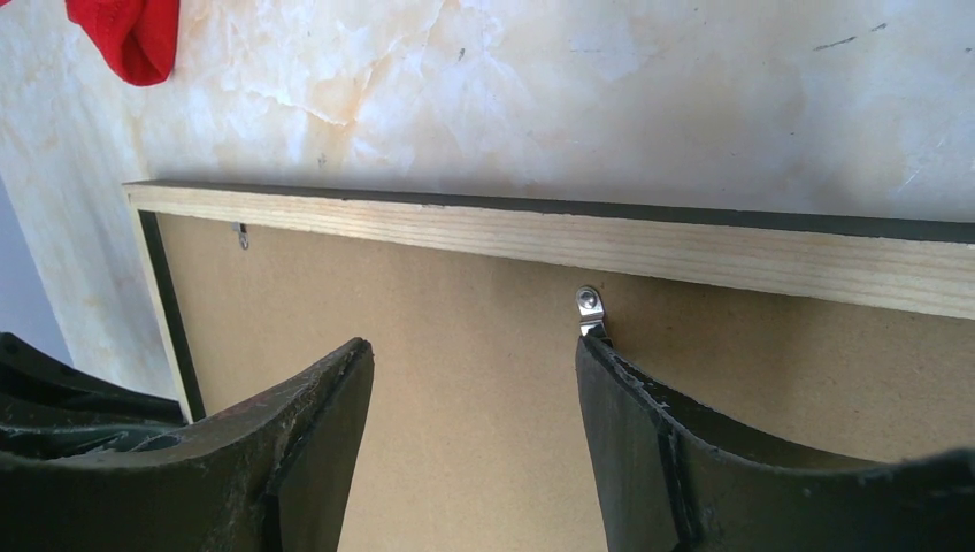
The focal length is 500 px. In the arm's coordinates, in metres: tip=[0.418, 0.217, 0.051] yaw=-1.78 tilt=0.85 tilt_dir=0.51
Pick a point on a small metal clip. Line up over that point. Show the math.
Small metal clip: pixel (586, 296)
Where the gripper would land: (520, 323)
Error right in the image: about 0.025 m
Error up in the image: about 0.014 m
Image right, in the arm's axes = (cos(yaw), sin(yaw)) = (cos(-1.78), sin(-1.78)) = (-0.208, -0.978)
Image up, in the arm's axes = (-sin(yaw), cos(yaw)) = (0.978, -0.208)
Move = error right * image right + error up * image up = 0.025 * (-0.208, -0.978) + 0.014 * (0.978, -0.208) = (0.008, -0.027) m
New position = tip + move = (0.418, 0.217) + (0.008, -0.027) = (0.426, 0.190) m
Distance to move = sqrt(0.008^2 + (-0.027)^2) = 0.028 m
Lined up before moving (within 0.02 m)? 0.028 >= 0.02, so no
